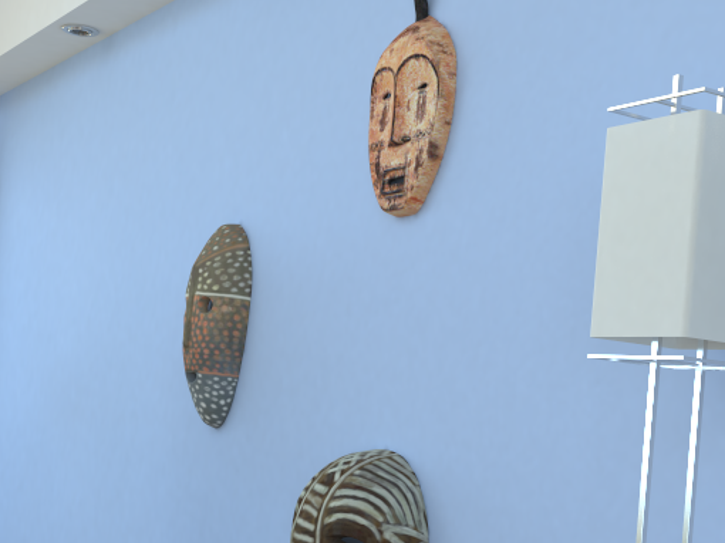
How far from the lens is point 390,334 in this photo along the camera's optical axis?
2670 millimetres

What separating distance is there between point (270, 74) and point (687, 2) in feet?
4.57

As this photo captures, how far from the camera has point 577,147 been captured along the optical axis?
227 centimetres

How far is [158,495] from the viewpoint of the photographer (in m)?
3.52

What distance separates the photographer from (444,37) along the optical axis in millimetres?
2625

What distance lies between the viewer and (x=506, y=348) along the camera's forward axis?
7.71ft

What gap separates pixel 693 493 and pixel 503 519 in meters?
0.56

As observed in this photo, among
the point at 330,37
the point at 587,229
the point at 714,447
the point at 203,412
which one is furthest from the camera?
the point at 203,412

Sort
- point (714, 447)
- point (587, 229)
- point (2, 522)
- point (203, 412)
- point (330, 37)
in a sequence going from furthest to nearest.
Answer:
point (2, 522) → point (203, 412) → point (330, 37) → point (587, 229) → point (714, 447)

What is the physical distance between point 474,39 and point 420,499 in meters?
0.92

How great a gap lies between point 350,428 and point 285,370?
33 cm

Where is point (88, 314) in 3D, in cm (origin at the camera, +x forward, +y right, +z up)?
(414, -91, -14)

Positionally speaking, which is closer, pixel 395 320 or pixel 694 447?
pixel 694 447

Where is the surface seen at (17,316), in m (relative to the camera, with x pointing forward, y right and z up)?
(4.76, -1.32, -0.17)

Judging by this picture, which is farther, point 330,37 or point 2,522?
point 2,522

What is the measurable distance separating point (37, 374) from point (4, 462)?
442 mm

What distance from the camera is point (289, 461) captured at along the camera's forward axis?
2945mm

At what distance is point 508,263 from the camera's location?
2.38 meters

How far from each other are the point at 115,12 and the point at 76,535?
1.68 m

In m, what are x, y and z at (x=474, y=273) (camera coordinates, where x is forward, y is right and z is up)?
(2.46, 0.21, -0.01)

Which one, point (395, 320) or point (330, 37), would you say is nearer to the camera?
point (395, 320)

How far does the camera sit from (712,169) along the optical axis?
1.71m

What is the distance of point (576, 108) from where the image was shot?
2.29 m
